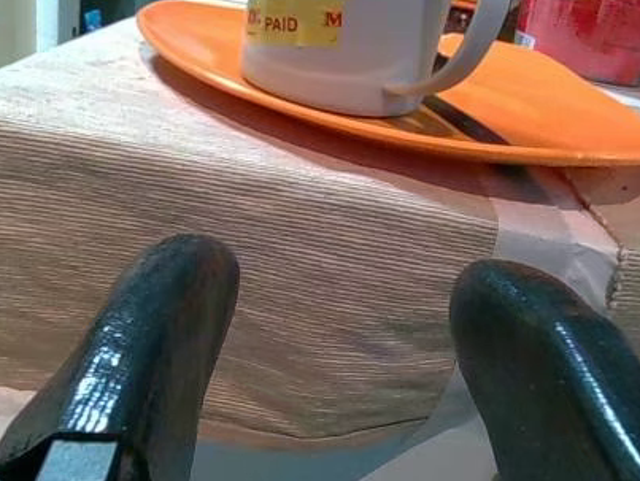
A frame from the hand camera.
- How far into the scene is the spot at 16,259, counting from the camera?
- about 204 millimeters
- the depth at the spot at 364,459?
- about 272 millimeters
- Taking the spot at 224,269 as the reference, how far behind it is the spot at 591,253 in depth?
- about 93 millimeters
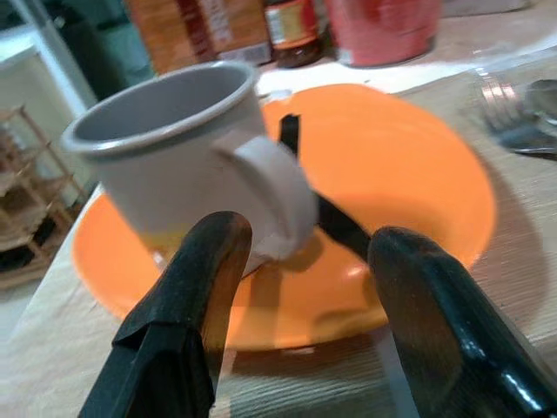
- How far into the scene is the spot at 325,77, counting from the camera?
- about 385 millimeters
- the depth at the spot at 184,32?
- about 443 millimeters
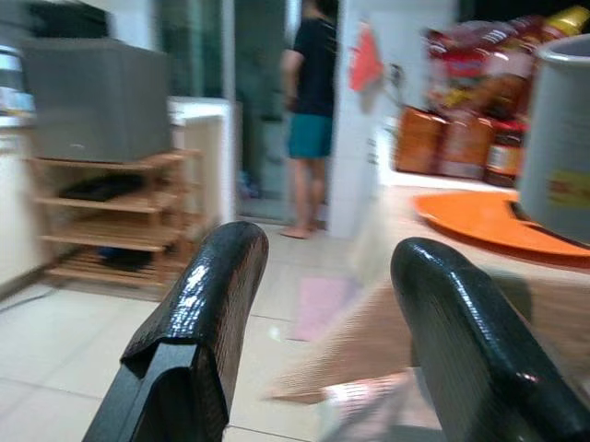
- How far into the scene is the spot at 489,51, counting from the camera?
- about 647 millimeters
- the depth at the spot at 385,396?
- about 306 millimeters
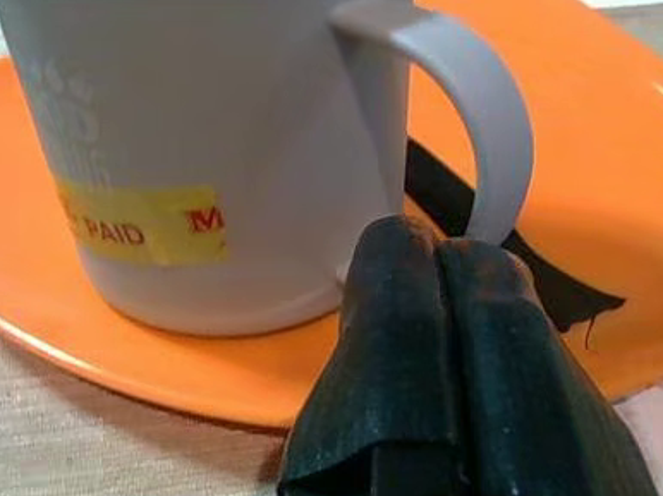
- How far into the scene is the spot at 638,357, counting from the camera?
- about 128 millimeters
- the depth at the grey mug near 198,84?
- about 117 millimeters
